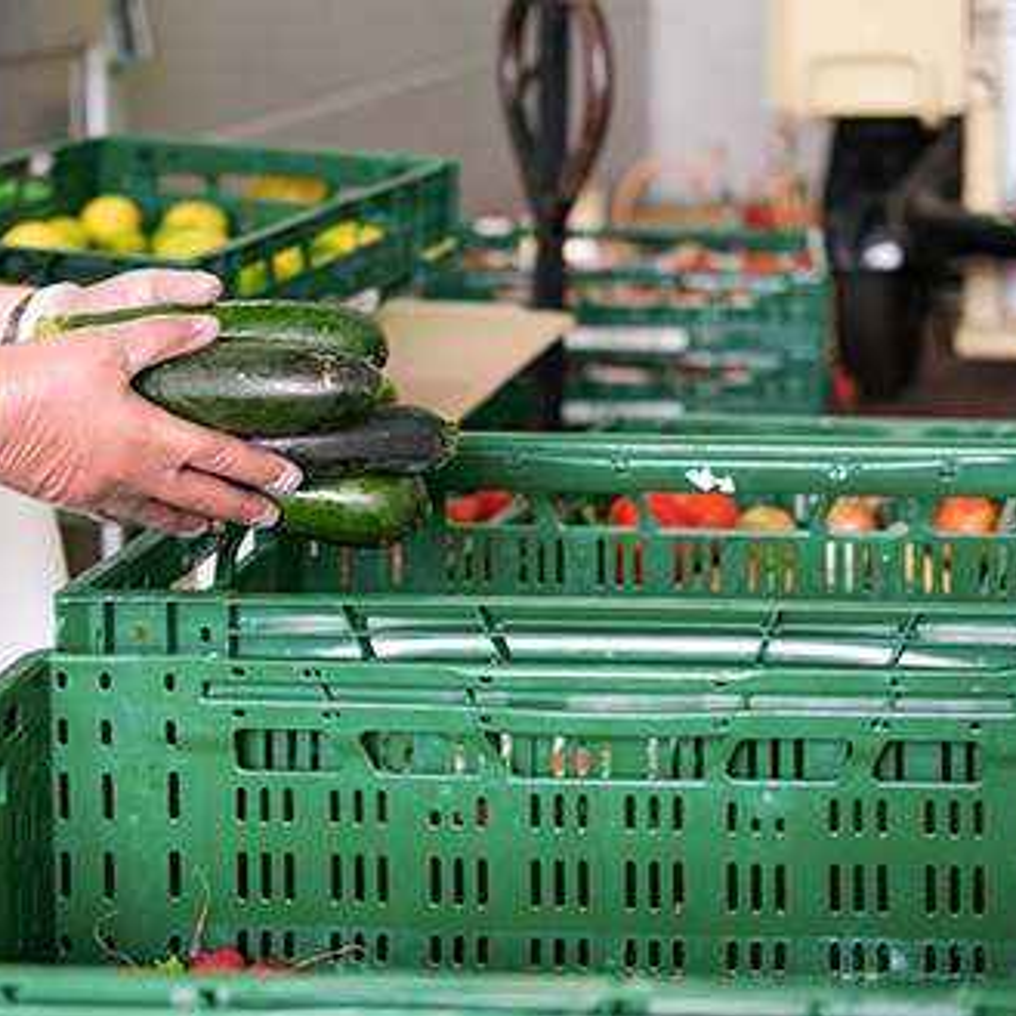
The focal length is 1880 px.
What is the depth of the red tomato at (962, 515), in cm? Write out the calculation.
Edges: (936, 517), (999, 516)
True size ≈ 7.2 cm
Apparent size = sqrt((999 - 936)^2 + (517 - 516)^2) = 63 px
Distance = focal length * true size / apparent size = 1880 * 7.2 / 63 = 214.9 cm
